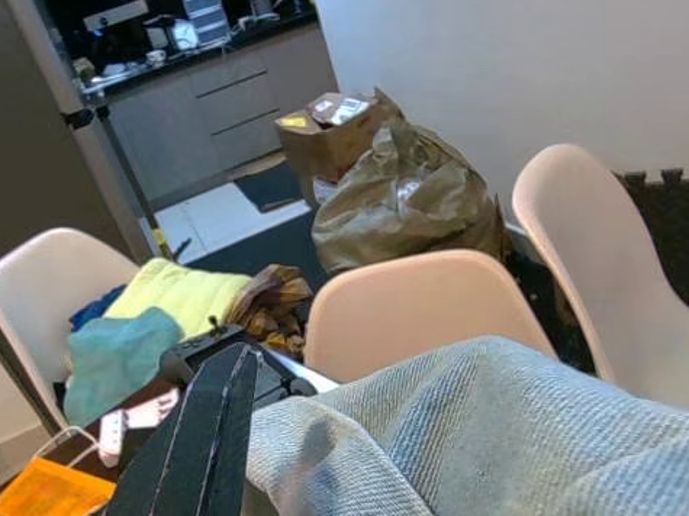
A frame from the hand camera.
Is point (441, 474) more distant from the camera than 19 cm?
Answer:
no
Is point (499, 325) more distant from the camera than 100 cm?
Answer:
no
Is point (638, 409) more distant from the camera than 3.5 cm?
Answer:
yes
Is point (13, 280) more distant from the camera than 52 cm?
Answer:
yes
Is point (363, 203) more distant from the camera than 84 cm?
Answer:
yes
Is point (266, 313) more distant from the camera than 200 cm?
Answer:
no
Please report the distance between the lens and point (393, 197). In cm, please. No need to be exact.
Answer:
In camera coordinates, point (393, 197) has a depth of 160 cm.
How far would I have to move to get from point (638, 409) to point (393, 197) in a straight line? In cm, please. No need to be exact.
Answer:
The distance of point (638, 409) from point (393, 197) is about 153 cm.
